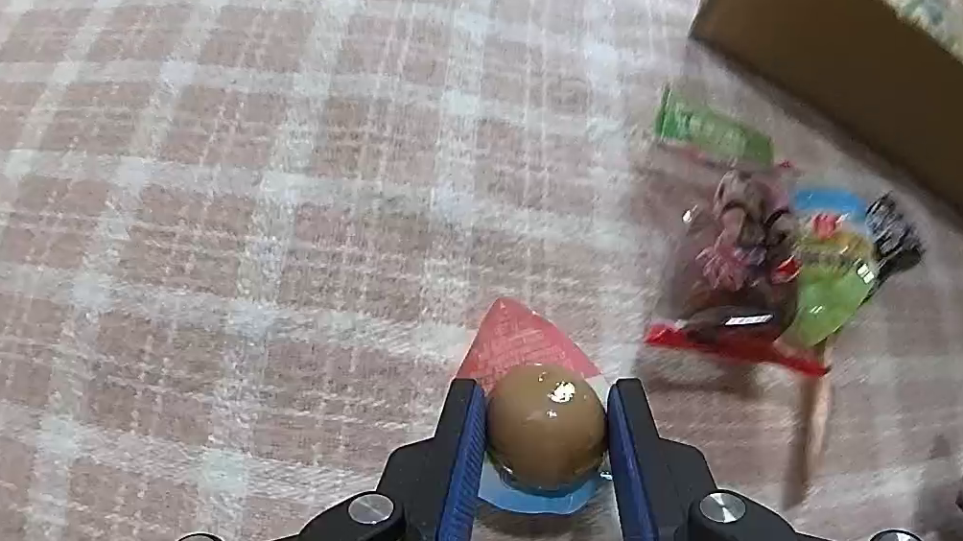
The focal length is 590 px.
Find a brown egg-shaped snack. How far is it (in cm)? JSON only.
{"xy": [544, 410], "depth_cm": 11.4}
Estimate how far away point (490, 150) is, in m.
0.176
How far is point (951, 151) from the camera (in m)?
0.204
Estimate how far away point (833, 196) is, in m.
0.177
